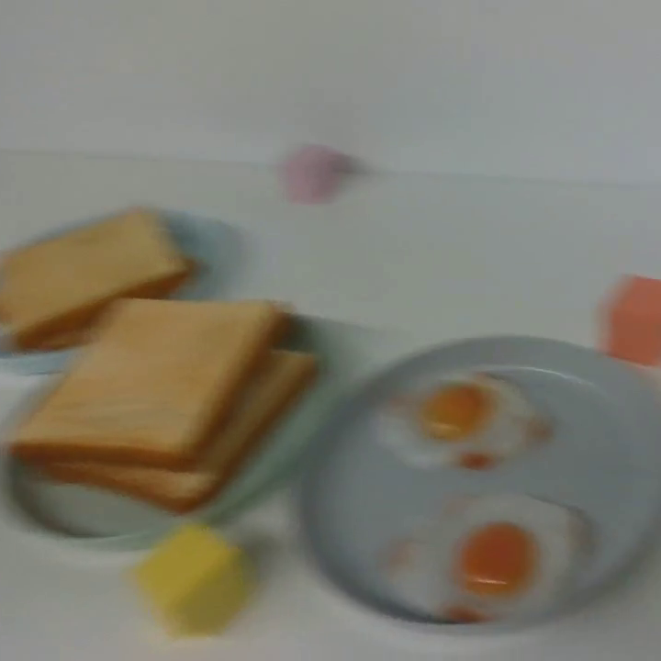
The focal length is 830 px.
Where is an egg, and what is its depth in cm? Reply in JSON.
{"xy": [482, 567], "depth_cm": 37.0}
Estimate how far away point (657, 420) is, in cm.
41.8
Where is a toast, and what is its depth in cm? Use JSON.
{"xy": [175, 489], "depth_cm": 42.1}
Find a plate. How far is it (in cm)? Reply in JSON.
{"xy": [596, 471], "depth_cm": 41.2}
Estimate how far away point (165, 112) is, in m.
0.733
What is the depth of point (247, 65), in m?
0.671
